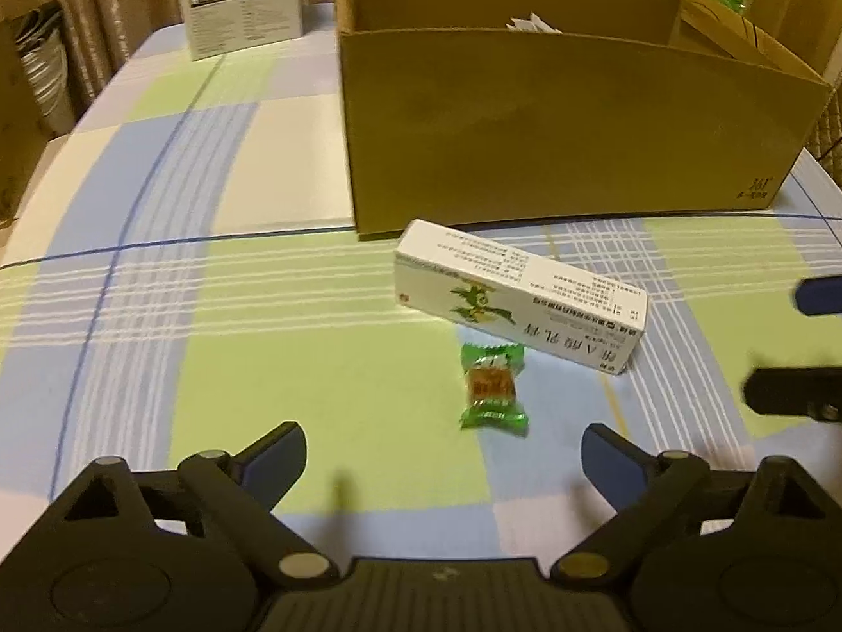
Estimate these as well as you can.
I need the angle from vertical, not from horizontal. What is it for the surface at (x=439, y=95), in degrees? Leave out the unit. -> 1
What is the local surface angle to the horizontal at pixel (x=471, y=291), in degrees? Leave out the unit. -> 85
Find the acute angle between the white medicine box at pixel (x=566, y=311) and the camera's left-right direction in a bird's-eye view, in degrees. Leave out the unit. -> 22
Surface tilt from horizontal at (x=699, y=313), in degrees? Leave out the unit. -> 0
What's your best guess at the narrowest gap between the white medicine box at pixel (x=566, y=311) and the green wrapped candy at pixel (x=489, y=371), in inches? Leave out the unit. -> 0.4
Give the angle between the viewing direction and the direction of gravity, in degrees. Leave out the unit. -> 35
